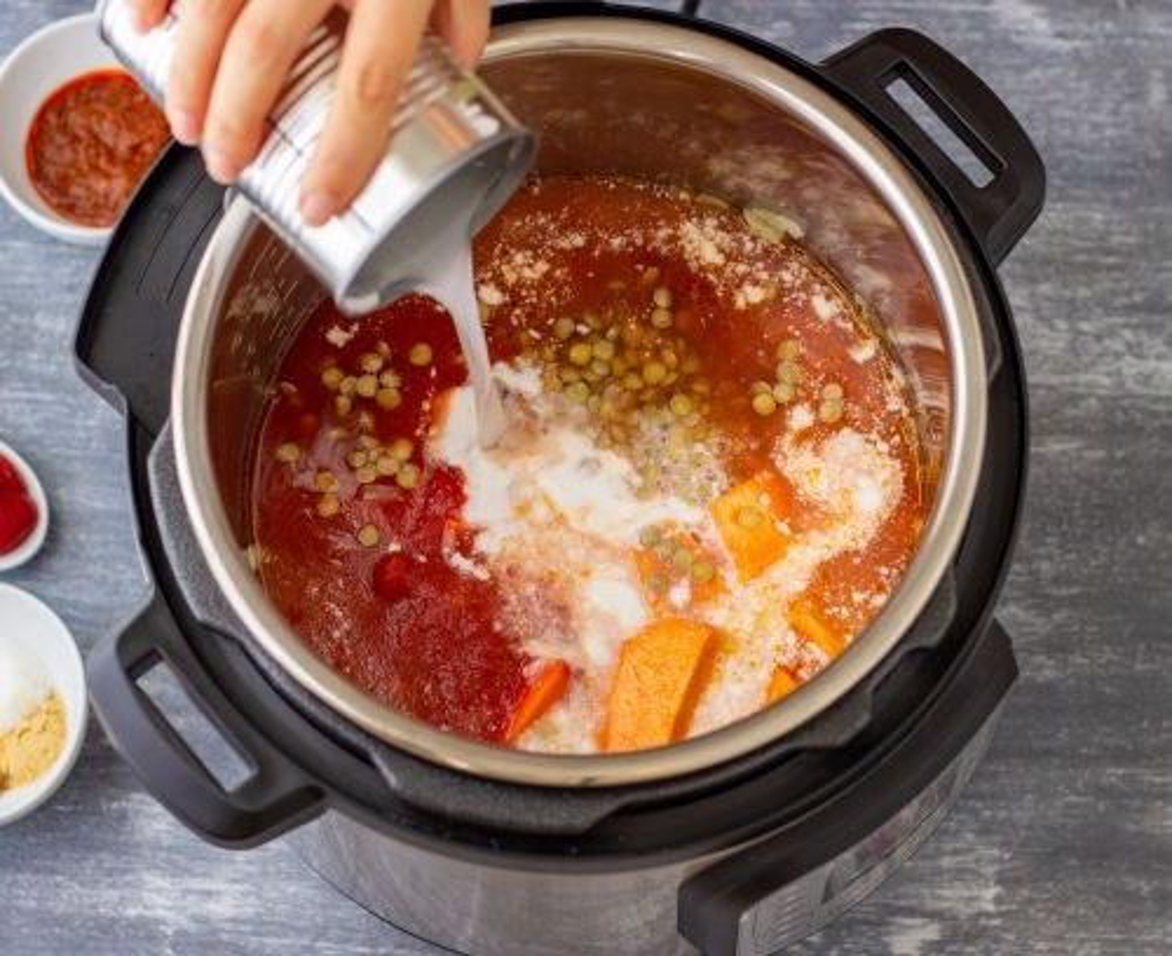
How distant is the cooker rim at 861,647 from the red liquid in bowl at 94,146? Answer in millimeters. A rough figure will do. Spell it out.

Three hundred eighty-five millimetres.

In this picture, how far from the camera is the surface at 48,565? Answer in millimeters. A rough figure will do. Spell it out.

Nine hundred twenty-one millimetres.

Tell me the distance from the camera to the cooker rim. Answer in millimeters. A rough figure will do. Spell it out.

Seven hundred sixteen millimetres.

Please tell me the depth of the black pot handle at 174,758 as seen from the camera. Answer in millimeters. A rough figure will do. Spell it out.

Seven hundred twelve millimetres.

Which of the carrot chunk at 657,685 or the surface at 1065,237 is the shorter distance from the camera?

The carrot chunk at 657,685.

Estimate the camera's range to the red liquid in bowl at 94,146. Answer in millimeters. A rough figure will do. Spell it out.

Nine hundred forty-nine millimetres.

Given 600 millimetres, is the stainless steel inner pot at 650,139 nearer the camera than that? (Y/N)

N.

